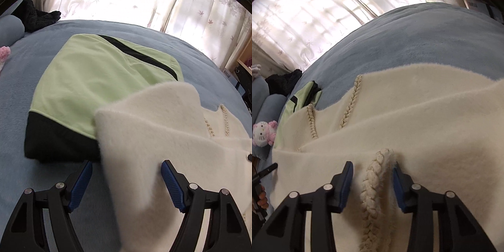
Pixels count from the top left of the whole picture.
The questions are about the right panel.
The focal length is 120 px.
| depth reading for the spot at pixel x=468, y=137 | 9.4 cm. |
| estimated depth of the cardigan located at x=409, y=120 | 13.9 cm. |
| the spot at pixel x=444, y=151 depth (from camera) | 10.2 cm. |
